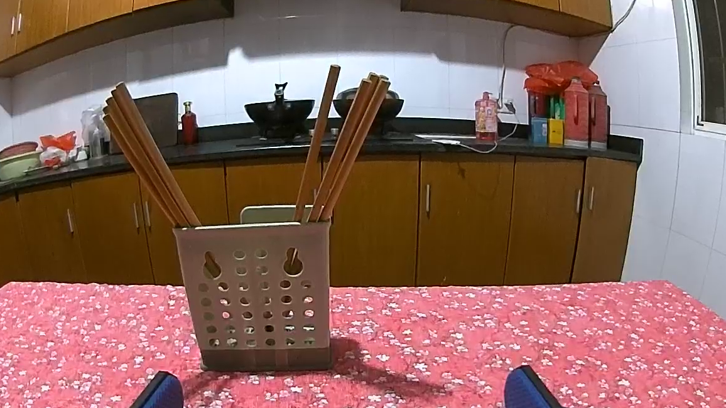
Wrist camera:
Judging from the image, how far is the wooden stick at (382, 86) from the beige perforated utensil holder at (256, 276)?
18.2 centimeters
Judging by the image, how wide do you think the beige perforated utensil holder is?
12.8 centimeters
Quick one: depth of the beige perforated utensil holder?
32.2 centimeters
